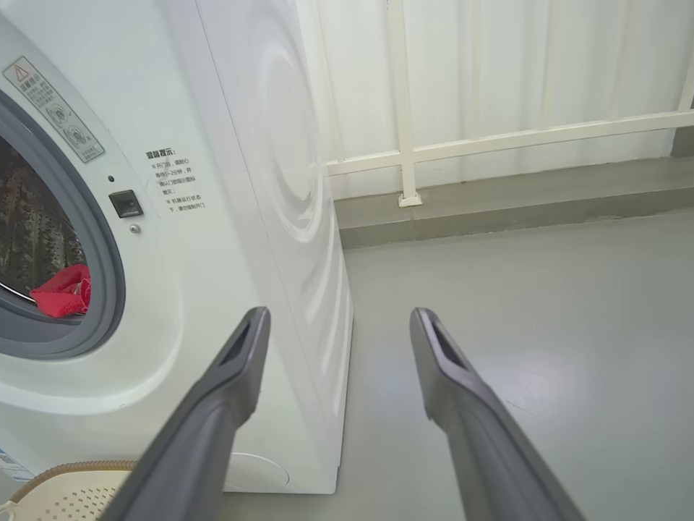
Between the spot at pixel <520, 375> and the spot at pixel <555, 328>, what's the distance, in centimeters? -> 15.5 centimeters
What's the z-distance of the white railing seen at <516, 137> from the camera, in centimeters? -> 114.1 centimeters
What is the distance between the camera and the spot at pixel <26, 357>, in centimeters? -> 40.1 centimeters
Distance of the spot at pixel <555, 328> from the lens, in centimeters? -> 73.7 centimeters
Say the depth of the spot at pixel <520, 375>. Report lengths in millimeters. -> 651 millimeters
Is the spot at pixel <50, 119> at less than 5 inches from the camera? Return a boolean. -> false
